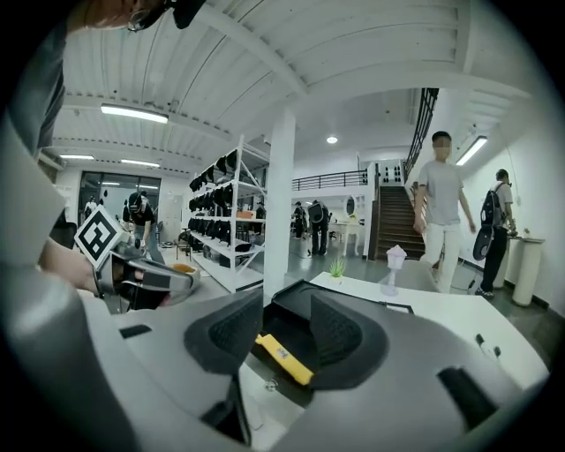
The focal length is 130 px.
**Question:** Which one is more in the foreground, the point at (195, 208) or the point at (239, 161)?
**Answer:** The point at (239, 161).

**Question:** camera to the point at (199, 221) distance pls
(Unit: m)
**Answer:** 2.17 m.

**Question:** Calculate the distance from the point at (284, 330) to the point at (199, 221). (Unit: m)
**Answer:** 2.49 m.

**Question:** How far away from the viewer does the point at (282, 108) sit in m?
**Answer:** 1.65 m.

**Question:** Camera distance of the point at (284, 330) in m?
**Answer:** 0.27 m.

